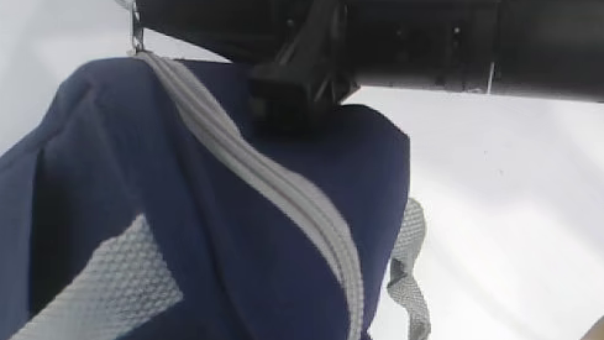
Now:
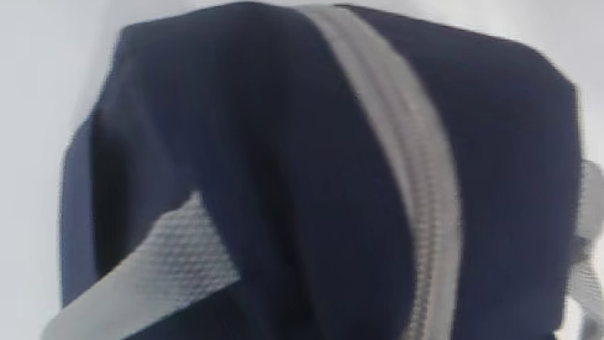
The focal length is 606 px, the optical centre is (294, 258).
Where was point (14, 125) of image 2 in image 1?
out of view
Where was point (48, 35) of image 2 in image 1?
out of view
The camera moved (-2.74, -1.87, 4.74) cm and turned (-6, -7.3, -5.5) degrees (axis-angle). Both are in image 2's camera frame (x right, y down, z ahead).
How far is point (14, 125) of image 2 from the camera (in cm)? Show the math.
Match in image 1: out of view, so can't triangulate
Estimated depth ≈ 31.8 cm
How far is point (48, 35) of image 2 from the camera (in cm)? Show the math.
Match in image 1: out of view, so can't triangulate
Estimated depth ≈ 32.0 cm
